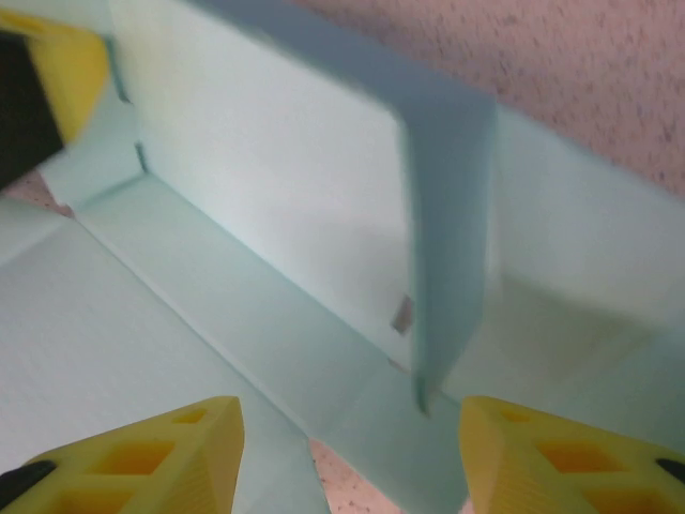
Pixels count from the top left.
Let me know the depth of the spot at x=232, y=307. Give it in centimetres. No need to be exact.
16 centimetres

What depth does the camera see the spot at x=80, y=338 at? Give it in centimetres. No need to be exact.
15 centimetres

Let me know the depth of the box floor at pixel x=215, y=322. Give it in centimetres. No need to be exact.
16 centimetres

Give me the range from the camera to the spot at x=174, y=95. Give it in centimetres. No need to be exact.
15 centimetres

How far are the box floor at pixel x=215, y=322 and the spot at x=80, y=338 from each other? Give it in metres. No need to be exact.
0.05 metres

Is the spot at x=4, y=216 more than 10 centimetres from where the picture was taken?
yes

